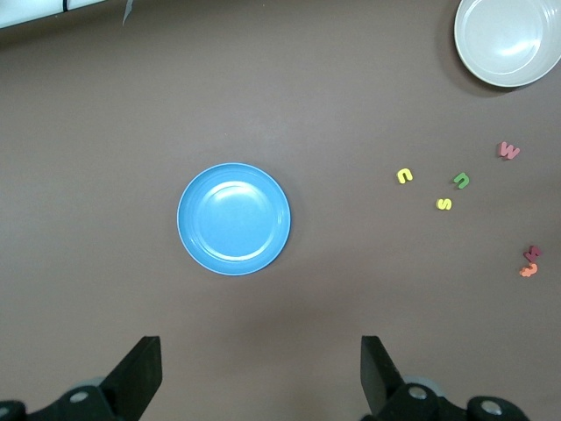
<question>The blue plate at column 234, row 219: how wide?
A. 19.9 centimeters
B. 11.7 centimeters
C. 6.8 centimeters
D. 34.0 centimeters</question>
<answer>A</answer>
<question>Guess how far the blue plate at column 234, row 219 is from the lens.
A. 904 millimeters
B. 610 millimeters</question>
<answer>B</answer>
